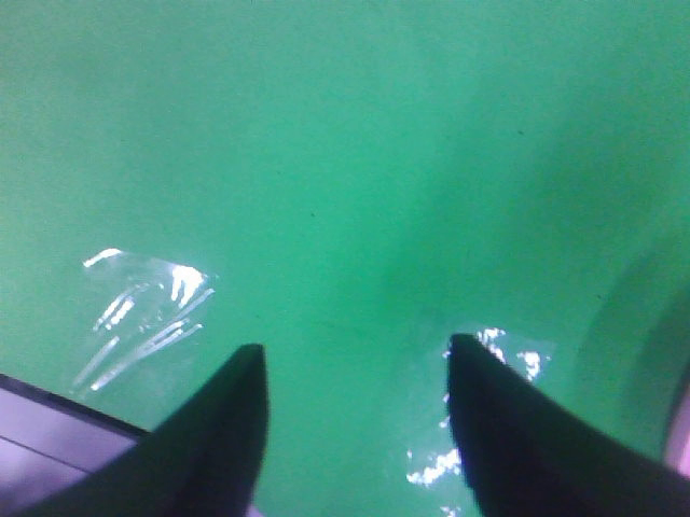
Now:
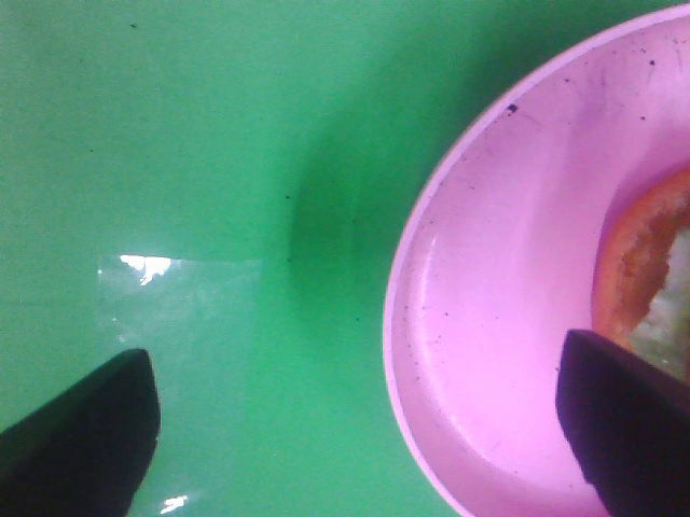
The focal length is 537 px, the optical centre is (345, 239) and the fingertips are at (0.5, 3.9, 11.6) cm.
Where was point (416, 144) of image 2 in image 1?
out of view
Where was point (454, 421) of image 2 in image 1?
out of view
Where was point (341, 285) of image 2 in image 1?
[618, 385]
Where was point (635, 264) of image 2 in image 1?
out of view
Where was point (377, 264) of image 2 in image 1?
[656, 375]
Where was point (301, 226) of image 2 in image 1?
[600, 324]
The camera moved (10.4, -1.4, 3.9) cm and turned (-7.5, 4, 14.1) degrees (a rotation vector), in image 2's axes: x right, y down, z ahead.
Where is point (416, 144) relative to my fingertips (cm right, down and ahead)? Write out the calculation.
Same point in image 1: out of view, so can't triangulate
Depth ≈ 18.0 cm
Right of the camera = (x − centre x) × depth ÷ focal length = (416 − 345) × 18.0 ÷ 537 = 2.4 cm
Down from the camera = (y − centre y) × depth ÷ focal length = (144 − 239) × 18.0 ÷ 537 = -3.2 cm
From the fingertips = (right, down, depth) − fingertips = (2.4, -3.2, 18.0) − (0.5, 3.9, 11.6) = (1.9, -7.1, 6.4) cm
Would the fingertips close on that exact spot? no
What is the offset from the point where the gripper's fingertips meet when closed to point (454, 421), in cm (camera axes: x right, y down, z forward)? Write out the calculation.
Same point in image 1: out of view, so can't triangulate
Depth ≈ 20.2 cm
Right of the camera = (x − centre x) × depth ÷ focal length = (454 − 345) × 20.2 ÷ 537 = 4.1 cm
Down from the camera = (y − centre y) × depth ÷ focal length = (421 − 239) × 20.2 ÷ 537 = 6.8 cm
From the fingertips = (right, down, depth) − fingertips = (4.1, 6.8, 20.2) − (0.5, 3.9, 11.6) = (3.6, 2.9, 8.6) cm
Would the fingertips close on that exact spot? no
